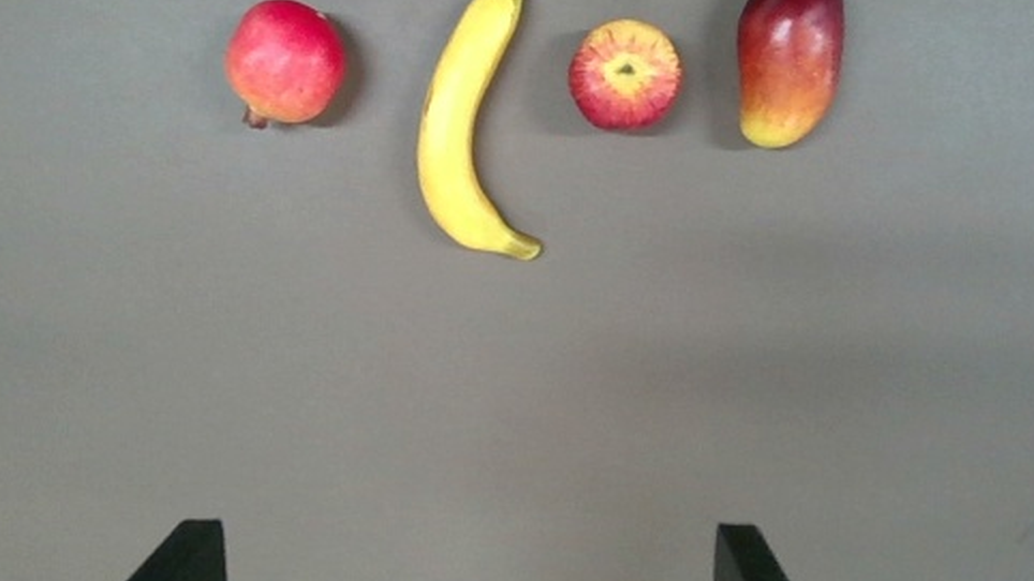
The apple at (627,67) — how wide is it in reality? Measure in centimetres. 7.0
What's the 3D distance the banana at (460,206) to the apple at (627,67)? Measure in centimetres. 14.6
